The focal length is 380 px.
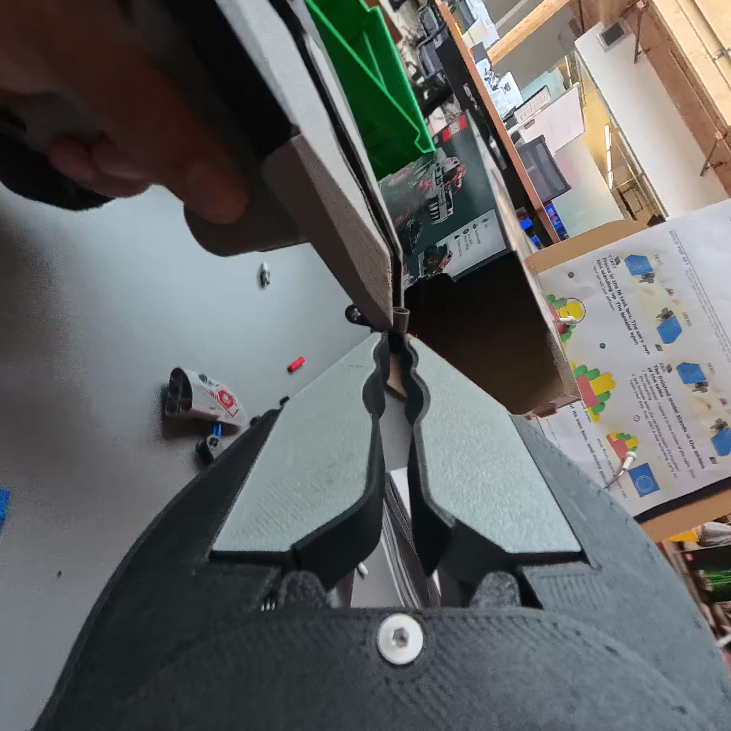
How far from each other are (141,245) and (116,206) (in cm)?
2.2

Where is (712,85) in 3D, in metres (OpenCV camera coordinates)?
(4.377, -3.495, 4.507)

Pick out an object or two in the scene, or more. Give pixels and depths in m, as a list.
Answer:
- instruction sheet (690, 340): 0.391 m
- red pin (296, 363): 0.258 m
- small black pin (394, 340): 0.141 m
- green bin (366, 70): 0.305 m

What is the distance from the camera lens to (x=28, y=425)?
0.482 feet

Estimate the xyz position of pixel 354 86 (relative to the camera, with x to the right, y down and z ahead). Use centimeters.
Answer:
(-0.5, -22.5, 31.8)

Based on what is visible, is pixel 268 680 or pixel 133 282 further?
pixel 133 282

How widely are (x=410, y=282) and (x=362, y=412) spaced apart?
0.886ft

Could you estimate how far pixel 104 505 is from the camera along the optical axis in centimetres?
15.2

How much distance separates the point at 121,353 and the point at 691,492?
0.52 meters

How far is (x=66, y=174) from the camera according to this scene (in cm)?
14.7

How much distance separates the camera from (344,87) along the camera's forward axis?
1.040 ft

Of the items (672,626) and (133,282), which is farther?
(133,282)

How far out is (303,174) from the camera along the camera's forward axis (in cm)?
10.6

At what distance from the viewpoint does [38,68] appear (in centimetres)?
10.7

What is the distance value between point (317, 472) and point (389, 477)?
7.67 inches

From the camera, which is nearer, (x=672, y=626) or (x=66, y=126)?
(x=672, y=626)

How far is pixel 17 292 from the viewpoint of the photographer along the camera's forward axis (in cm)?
16.2

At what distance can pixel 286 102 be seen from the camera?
9.9cm
